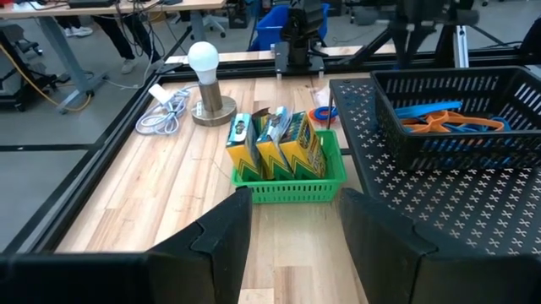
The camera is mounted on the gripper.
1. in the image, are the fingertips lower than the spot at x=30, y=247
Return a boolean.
False.
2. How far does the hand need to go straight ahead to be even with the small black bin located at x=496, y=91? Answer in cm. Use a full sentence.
The small black bin located at x=496, y=91 lies ahead of the gripper tips, along the gripper axis, by 20.4 cm.
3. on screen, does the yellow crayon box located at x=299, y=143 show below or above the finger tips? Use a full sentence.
In the 2D image, the yellow crayon box located at x=299, y=143 is above the finger tips.
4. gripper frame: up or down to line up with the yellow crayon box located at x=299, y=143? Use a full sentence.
To aim directly at the yellow crayon box located at x=299, y=143, the end effector must shift, in its own frame, down.
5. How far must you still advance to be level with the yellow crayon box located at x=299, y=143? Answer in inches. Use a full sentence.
For the fingertips to be even with the yellow crayon box located at x=299, y=143, the arm must advance 9.8 in.
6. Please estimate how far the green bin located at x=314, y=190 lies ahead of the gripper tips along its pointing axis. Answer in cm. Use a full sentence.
For the fingertips to be even with the green bin located at x=314, y=190, the arm must advance 24.1 cm.
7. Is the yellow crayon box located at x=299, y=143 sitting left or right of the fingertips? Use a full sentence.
For alignment with the yellow crayon box located at x=299, y=143, the direction of travel is right.
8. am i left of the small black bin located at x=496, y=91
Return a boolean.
True
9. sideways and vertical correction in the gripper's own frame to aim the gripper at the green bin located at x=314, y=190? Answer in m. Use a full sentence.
Aligning the claw with the green bin located at x=314, y=190 in the gripper's own frame takes 0.047 m right and 0.120 m down.
